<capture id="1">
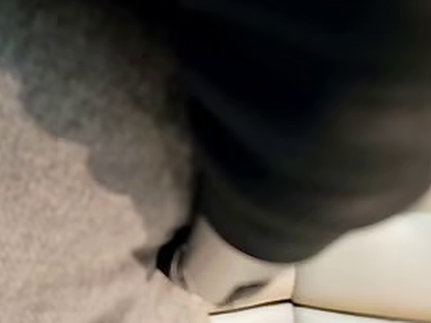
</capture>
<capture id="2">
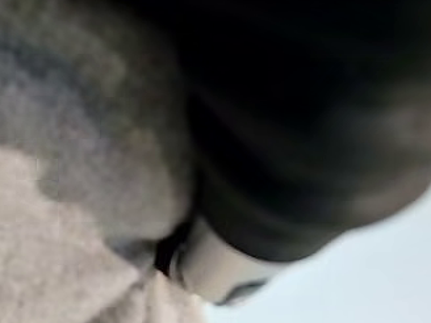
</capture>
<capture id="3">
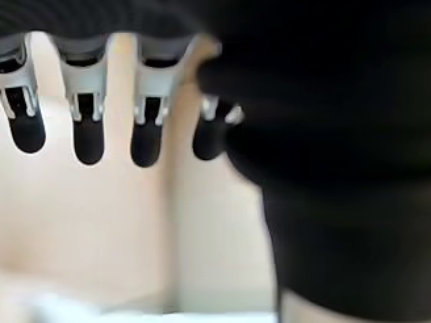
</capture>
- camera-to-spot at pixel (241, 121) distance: 6.3 centimetres
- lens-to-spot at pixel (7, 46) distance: 10.0 centimetres
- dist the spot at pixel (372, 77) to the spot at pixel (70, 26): 5.9 centimetres
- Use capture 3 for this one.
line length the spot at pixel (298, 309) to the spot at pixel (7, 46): 8.9 centimetres
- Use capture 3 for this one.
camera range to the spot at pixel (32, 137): 16.2 centimetres
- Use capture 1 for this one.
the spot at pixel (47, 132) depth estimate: 7.4 centimetres
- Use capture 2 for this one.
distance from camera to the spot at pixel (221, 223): 6.9 centimetres
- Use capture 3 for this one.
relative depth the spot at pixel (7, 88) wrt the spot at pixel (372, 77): 8.3 centimetres
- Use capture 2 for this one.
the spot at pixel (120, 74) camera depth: 7.0 centimetres
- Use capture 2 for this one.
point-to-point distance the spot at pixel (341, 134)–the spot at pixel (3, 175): 5.0 centimetres
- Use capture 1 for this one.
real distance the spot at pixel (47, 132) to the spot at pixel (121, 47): 2.0 centimetres
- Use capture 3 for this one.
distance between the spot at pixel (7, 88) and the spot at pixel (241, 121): 10.1 centimetres
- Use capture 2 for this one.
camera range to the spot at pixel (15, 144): 6.4 centimetres
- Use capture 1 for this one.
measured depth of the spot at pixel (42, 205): 7.4 centimetres
